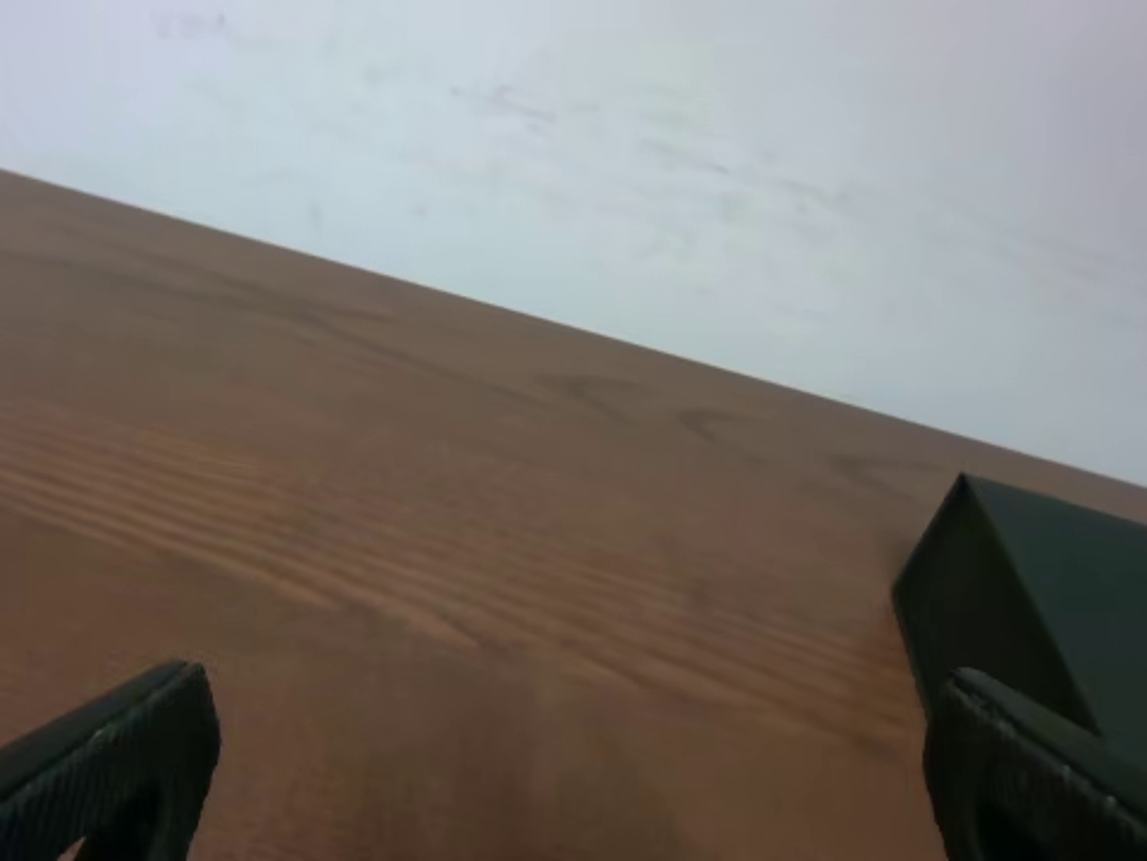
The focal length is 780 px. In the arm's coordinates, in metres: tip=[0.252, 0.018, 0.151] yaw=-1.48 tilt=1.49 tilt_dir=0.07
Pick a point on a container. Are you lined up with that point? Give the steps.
Container: pixel (1136, 625)
Spot straight below the gripper: below the picture
Gap right in the picture ≈ 0.254 m
Gap up in the picture ≈ 0.158 m
Picture right, in the arm's axes = (cos(yaw), sin(yaw)) = (cos(-1.48), sin(-1.48)) = (0.091, -0.996)
Picture up, in the arm's axes = (-sin(yaw), cos(yaw)) = (0.996, 0.091)
Move = gap right * picture right + gap up * picture up = 0.254 * (0.091, -0.996) + 0.158 * (0.996, 0.091) = (0.180, -0.239) m
New position = tip + move = (0.252, 0.018) + (0.180, -0.239) = (0.432, -0.221) m
Length of the move = sqrt(0.180^2 + (-0.239)^2) = 0.299 m
Lined up (within 0.02 m)? 0.299 >= 0.02, so no
